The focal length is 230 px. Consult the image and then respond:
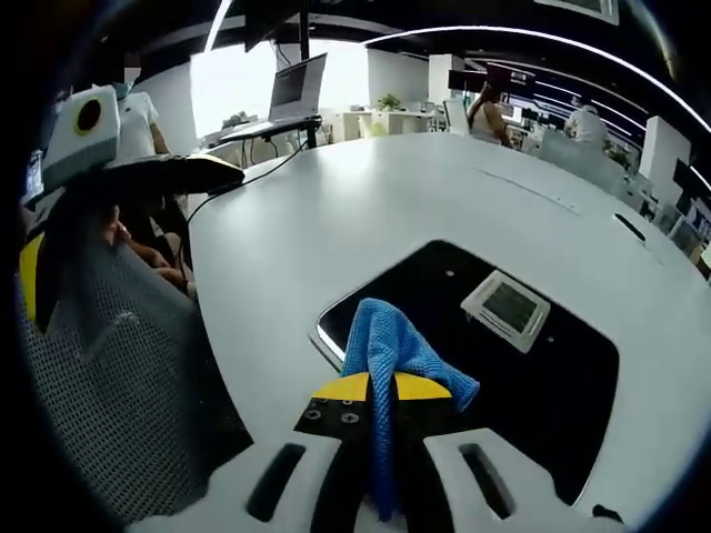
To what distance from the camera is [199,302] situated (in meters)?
0.184

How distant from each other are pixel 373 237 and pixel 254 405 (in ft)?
0.637

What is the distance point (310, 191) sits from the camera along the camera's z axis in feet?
1.193

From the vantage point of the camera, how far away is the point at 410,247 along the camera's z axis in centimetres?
23.1

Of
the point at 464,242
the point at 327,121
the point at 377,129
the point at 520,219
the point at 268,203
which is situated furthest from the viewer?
the point at 327,121

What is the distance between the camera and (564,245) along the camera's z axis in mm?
232

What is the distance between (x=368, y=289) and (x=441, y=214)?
16.3 centimetres

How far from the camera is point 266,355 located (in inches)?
5.59

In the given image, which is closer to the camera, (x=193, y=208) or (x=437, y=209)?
(x=437, y=209)

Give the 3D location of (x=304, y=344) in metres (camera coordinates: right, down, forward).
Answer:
(-0.043, 0.052, 0.150)

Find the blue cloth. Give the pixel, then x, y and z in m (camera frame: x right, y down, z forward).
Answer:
(391, 353), at (0.012, 0.042, 0.109)

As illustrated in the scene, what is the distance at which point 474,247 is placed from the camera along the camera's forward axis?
230 millimetres

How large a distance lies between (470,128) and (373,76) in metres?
3.718

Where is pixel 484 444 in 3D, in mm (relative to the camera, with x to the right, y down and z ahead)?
(35, 52, 47)

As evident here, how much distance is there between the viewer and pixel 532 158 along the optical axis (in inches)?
28.86

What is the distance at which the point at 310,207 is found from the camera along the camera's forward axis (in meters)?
0.314

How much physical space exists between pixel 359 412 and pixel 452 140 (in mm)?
1021

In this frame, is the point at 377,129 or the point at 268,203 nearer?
the point at 268,203

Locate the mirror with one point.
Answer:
(523, 376)
